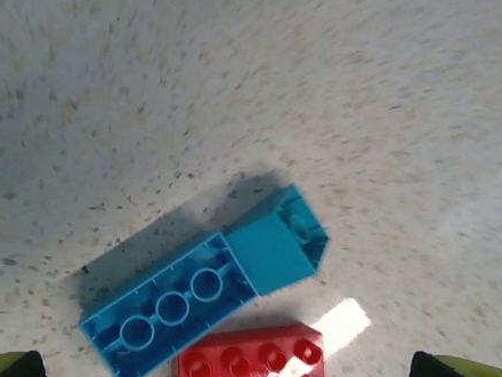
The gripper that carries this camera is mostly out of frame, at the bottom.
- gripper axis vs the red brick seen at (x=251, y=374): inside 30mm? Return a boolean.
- False
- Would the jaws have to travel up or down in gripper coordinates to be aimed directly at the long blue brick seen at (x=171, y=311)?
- Go down.
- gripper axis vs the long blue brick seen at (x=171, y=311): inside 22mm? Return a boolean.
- False
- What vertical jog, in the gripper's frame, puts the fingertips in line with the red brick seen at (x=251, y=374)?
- It's 68mm down.
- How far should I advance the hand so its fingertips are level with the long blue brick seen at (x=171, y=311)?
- Approx. 70mm.
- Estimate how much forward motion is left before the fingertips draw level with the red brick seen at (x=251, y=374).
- That'd be 65mm.
